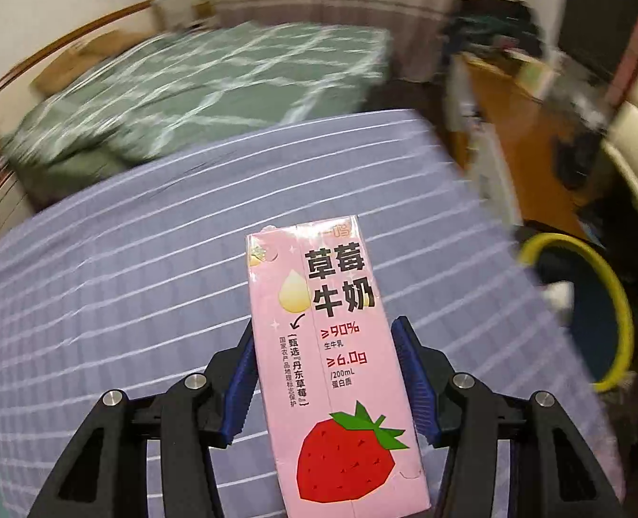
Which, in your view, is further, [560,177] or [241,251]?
[560,177]

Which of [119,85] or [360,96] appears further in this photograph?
[119,85]

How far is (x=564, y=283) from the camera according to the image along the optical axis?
33.0 centimetres

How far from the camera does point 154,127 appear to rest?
67.9 centimetres

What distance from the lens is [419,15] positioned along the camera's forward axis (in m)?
1.733

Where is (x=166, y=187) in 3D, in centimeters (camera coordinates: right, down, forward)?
(-14.9, -6.9, 25.1)

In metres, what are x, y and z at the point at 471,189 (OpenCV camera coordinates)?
(0.156, -0.071, 0.265)

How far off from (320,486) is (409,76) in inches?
113.57

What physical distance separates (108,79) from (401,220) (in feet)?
6.041

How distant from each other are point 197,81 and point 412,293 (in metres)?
1.090

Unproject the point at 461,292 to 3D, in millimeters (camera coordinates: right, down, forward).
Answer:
(110, 26, 205)

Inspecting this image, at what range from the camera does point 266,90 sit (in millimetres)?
752

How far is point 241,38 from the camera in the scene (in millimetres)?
1303

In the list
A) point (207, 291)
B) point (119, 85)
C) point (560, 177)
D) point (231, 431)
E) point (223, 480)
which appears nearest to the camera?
point (231, 431)

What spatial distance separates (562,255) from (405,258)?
0.959ft

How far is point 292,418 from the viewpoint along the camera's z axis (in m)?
0.076

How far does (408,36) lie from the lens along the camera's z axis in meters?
1.920

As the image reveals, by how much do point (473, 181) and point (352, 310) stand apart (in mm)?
1052

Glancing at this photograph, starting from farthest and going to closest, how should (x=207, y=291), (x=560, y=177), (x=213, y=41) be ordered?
(x=213, y=41), (x=560, y=177), (x=207, y=291)

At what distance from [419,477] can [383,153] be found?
28.0cm

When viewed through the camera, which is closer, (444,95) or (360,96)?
(360,96)

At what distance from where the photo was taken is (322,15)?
195.6 cm

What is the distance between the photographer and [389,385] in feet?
0.267
